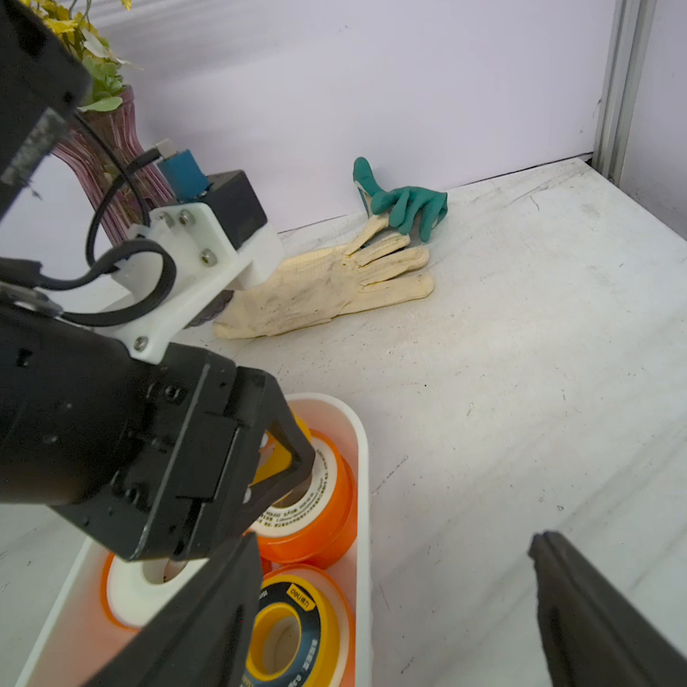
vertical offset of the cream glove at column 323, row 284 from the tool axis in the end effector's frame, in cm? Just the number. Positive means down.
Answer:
6.2
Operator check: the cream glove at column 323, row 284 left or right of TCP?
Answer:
left
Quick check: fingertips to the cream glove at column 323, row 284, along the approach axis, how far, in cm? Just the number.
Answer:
36.2
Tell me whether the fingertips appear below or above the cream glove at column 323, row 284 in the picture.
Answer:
below
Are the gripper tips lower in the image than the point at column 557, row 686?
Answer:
no
